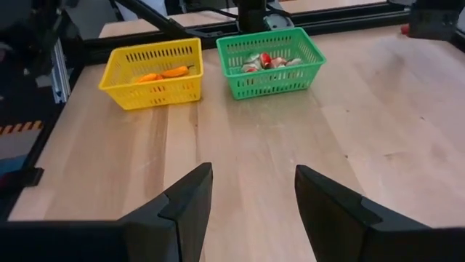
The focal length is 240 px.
How far left or right of the fingertips is the yellow basket @ (139,60)?

Left 18.0 cm

Moving forward 64 cm along where it's aimed, does the hand stay short of the yellow basket @ (139,60)? Reply YES or NO.

NO

